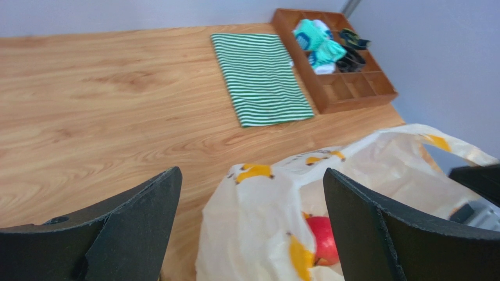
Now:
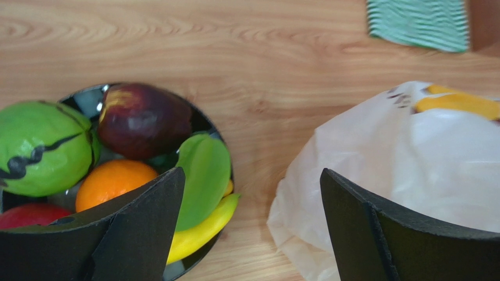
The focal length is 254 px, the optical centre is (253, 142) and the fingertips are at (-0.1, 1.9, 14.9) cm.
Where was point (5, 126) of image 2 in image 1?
out of view
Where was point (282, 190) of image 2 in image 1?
[198, 266]
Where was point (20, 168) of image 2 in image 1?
out of view
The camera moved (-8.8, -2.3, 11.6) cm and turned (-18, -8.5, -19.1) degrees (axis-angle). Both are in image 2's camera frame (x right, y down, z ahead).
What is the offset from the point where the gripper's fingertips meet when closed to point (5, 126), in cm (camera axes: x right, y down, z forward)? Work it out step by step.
Same point in image 1: out of view, so can't triangulate
Estimated depth ≈ 18.7 cm
Right of the camera ≈ -18.5 cm
Down from the camera ≈ -1.2 cm
From the fingertips = (right, down, depth) − fingertips = (-18.5, -1.2, 18.7) − (-0.1, 1.9, 14.9) = (-18.4, -3.1, 3.8) cm
Would closing now pinch that exact spot? no
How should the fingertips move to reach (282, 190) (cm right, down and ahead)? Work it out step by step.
Same point in image 1: (198, 266)
Lens distortion: small
With the camera's turn undone = (198, 266) rotated by (18, 8.5, 19.1) degrees = (218, 161)
Shift in x = 218 − 282 = -64 px
Pixels from centre = 218 − 253 = -35 px
Depth = (focal length × move right − pixels from centre × move ahead) ÷ shift = (254 × (-8.8) − (-35) × 11.6) ÷ (-64) = (-2235.2 − (-406)) ÷ (-64) = -1829.2 ÷ (-64) = 28.6 cm
Right of the camera = (x − centre x) × depth ÷ focal length = (282 − 253) × 28.6 ÷ 254 = 3.3 cm
Down from the camera = (y − centre y) × depth ÷ focal length = (190 − 142) × 28.6 ÷ 254 = 5.4 cm
From the fingertips = (right, down, depth) − fingertips = (3.3, 5.4, 28.6) − (-0.1, 1.9, 14.9) = (3.4, 3.5, 13.7) cm
Would closing now pinch that exact spot? no
